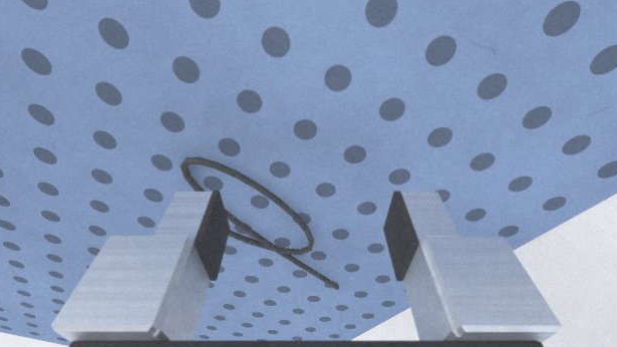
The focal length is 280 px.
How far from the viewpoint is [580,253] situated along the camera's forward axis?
0.159 meters

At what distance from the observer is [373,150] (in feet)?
0.391

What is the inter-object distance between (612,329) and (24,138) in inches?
15.77

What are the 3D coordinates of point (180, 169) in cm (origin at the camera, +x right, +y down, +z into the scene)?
(-6.1, -0.2, 13.1)

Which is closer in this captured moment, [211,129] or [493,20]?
[493,20]

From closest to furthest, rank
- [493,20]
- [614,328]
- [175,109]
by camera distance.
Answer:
1. [493,20]
2. [175,109]
3. [614,328]

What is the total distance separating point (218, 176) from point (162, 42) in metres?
0.060

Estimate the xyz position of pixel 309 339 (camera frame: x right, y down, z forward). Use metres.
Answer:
(0.001, 0.153, 0.255)

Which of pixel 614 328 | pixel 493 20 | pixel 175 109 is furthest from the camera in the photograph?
pixel 614 328

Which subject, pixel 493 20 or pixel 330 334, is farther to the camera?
pixel 330 334

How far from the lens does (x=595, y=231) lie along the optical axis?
0.481 feet

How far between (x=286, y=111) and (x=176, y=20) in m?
0.047

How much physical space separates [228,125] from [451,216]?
119 mm

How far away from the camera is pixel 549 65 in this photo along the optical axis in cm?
9.4

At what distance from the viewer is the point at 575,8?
0.083 metres

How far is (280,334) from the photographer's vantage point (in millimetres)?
251

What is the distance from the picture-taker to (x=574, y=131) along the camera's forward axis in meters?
0.109

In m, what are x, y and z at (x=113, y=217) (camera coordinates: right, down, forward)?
(-0.110, 0.025, 0.155)

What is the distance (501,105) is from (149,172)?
15.4cm

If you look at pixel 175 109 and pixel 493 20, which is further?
pixel 175 109

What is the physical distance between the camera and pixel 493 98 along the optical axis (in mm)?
102

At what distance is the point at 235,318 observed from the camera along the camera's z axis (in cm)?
23.3
